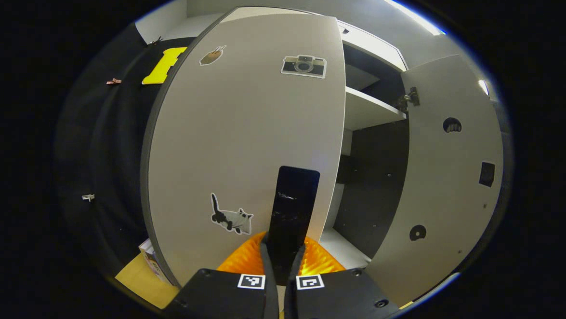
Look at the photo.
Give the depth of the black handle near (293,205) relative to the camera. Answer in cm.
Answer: approximately 14.3 cm
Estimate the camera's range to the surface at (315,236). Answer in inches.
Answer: approximately 5.7 in
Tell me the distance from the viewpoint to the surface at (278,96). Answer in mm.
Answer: approximately 165 mm
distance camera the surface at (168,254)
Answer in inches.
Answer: approximately 5.7 in
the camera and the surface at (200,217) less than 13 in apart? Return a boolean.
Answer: true
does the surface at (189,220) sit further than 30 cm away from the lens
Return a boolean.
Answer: false
